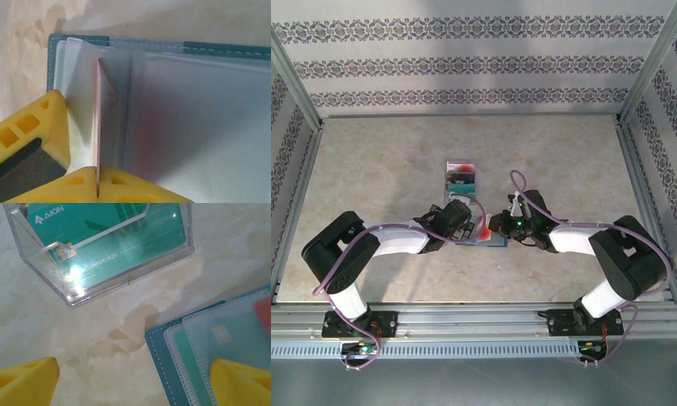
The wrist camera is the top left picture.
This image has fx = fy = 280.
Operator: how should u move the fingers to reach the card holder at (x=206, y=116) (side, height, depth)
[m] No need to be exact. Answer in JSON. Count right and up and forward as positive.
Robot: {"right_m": 0.04, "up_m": 0.02, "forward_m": 0.01}
